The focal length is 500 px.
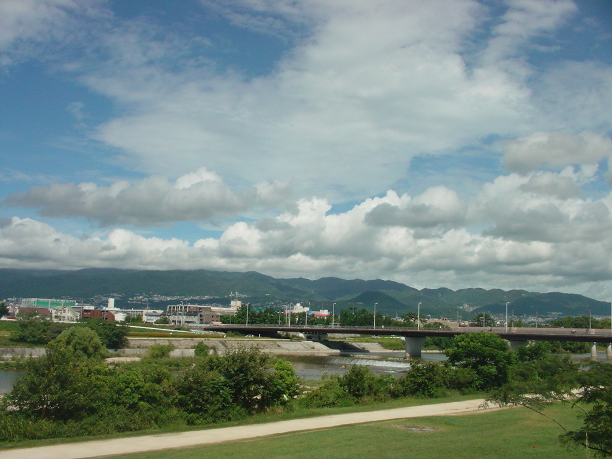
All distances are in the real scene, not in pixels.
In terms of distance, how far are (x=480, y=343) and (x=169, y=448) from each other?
34.8m

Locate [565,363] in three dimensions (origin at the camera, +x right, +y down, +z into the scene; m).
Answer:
(9.39, 4.86, 18.16)

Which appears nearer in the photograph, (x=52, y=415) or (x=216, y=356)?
(x=52, y=415)

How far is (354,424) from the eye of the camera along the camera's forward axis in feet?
92.5

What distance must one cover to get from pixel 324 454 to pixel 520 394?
26.3 feet

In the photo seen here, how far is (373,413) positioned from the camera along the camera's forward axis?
33.4m

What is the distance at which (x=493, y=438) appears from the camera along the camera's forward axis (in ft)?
78.9

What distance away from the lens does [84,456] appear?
2023 cm

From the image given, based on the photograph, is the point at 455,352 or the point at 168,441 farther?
the point at 455,352

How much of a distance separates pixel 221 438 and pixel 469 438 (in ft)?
39.1

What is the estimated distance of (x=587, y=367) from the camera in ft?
61.2

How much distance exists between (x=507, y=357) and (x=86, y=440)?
3869 cm

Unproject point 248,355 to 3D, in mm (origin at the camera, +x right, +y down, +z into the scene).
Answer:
(-3771, 8265, 32750)

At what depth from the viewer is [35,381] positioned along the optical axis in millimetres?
25250

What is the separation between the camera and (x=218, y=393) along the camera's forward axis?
30.5 metres

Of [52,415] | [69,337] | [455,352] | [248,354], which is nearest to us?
[52,415]

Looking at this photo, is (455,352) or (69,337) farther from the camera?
(69,337)

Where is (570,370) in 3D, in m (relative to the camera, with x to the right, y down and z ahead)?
(9.00, 4.79, 17.05)

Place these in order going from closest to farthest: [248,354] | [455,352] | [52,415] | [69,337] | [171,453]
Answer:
[171,453] < [52,415] < [248,354] < [455,352] < [69,337]

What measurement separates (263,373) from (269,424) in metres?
4.10

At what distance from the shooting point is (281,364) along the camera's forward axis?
34844mm

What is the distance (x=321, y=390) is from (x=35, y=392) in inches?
777

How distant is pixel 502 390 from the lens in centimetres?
1683
